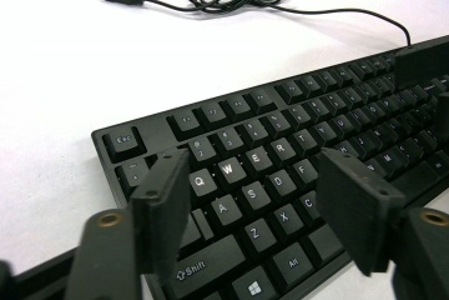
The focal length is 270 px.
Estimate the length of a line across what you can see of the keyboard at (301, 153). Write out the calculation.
Actual size ≈ 13.2 cm
Edge pixels: (281, 80), (334, 273)
Size in pixels = √((334 − 281)² + (273 − 80)²) = 200 px
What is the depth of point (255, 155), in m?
0.161
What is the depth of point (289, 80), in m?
0.210
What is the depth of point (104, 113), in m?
0.181
